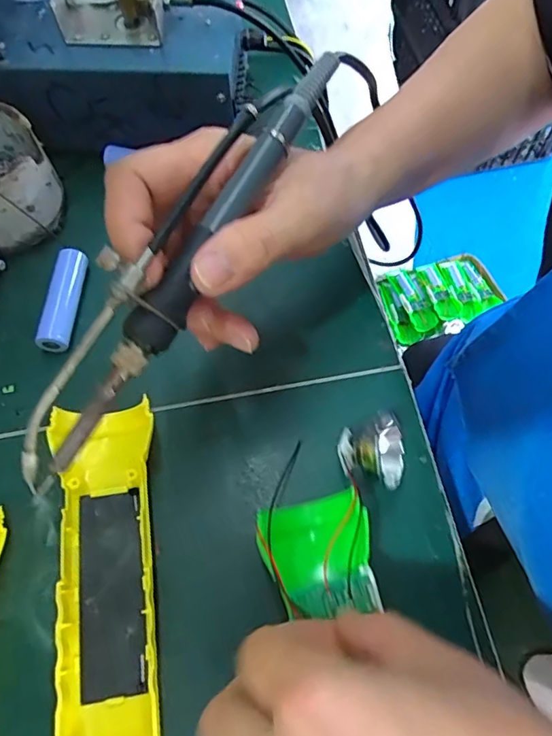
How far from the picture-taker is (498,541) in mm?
305

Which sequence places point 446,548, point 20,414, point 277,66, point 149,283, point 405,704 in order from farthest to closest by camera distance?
point 277,66, point 20,414, point 446,548, point 149,283, point 405,704

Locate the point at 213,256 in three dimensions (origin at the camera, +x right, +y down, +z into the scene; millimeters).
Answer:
(-23, -42, 194)

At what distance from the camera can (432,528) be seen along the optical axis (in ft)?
0.878

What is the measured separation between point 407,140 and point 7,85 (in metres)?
0.256

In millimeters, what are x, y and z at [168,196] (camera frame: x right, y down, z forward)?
(-43, -69, 208)

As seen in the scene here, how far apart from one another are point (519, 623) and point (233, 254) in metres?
0.264

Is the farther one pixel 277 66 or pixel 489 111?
pixel 277 66

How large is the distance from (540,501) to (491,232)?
3.566 feet

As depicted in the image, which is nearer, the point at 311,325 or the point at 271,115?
the point at 271,115

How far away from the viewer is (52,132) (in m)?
0.364

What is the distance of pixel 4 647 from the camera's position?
0.249m

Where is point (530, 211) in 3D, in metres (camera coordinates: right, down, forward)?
(0.571, -0.350, 1.136)

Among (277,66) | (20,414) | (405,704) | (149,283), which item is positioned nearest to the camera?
(405,704)

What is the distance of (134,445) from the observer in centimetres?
27.1

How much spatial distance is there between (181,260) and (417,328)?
0.886m

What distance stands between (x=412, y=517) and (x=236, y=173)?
0.191 m

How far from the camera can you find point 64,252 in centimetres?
32.6

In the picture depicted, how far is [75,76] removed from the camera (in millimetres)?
328

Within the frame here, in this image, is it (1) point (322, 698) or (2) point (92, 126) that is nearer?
(1) point (322, 698)

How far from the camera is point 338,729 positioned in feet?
0.468

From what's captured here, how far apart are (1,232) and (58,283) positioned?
55mm

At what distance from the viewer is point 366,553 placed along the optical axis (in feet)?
0.781
